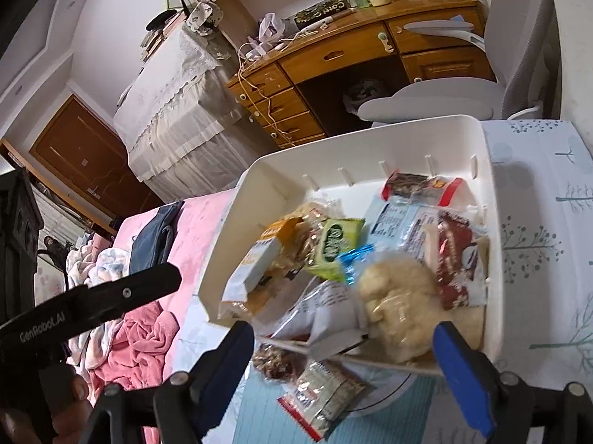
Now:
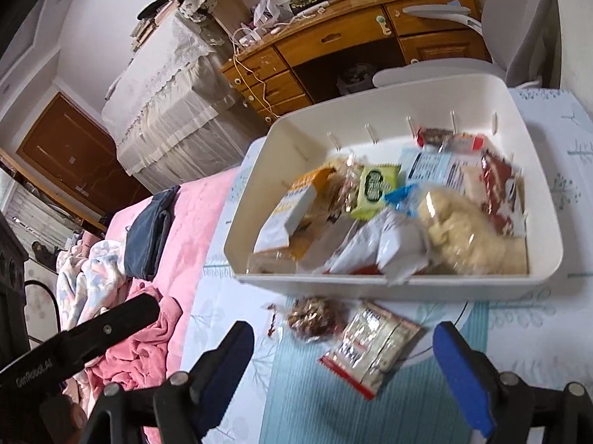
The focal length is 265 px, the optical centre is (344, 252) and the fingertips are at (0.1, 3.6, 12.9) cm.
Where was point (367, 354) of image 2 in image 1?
[317, 402]
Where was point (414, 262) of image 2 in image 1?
[345, 339]
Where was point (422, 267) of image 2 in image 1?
[355, 343]
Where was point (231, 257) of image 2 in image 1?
[205, 300]
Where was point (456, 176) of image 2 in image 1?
[418, 235]
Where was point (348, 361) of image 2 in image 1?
[301, 405]
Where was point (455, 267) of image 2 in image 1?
[387, 347]
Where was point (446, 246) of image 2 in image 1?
[382, 323]
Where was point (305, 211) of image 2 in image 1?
[268, 264]
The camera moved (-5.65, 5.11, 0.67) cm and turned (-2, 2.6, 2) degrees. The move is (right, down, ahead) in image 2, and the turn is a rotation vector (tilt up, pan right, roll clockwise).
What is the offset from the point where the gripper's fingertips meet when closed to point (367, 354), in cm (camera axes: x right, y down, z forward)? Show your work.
In image 1: (317, 402)
Lens distortion: too large to triangulate
Depth ≈ 24.0 cm
Right of the camera ≈ 2.3 cm
Down from the camera ≈ 9.8 cm
From the fingertips = (right, down, depth) - fingertips = (2.3, 9.8, 24.0) - (0.1, 3.6, 12.9) = (2.2, 6.2, 11.1) cm
Would closing now pinch that exact spot? no
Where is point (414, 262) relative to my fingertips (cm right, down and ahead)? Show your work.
In image 1: (345, 339)
Lens distortion: small
Corrected for the turn = (345, 339) rotated by (2, -2.6, -2) degrees = (336, 329)
Disparity in x = 336 - 414 = -78 px
Pixels from centre = 336 - 344 = -8 px
Depth = (focal length · move right - pixels from centre · move ahead) / disparity = (265 · (-5.65) - (-8) · 0.67) / (-78) = (-1497.25 - (-5.36)) / (-78) = -1491.89 / (-78) = 19.1 cm
Right of the camera ≈ 5.2 cm
Down from the camera ≈ 0.7 cm
From the fingertips = (right, down, depth) - fingertips = (5.2, 0.7, 19.1) - (0.1, 3.6, 12.9) = (5.1, -2.9, 6.2) cm
Would closing now pinch that exact spot? no
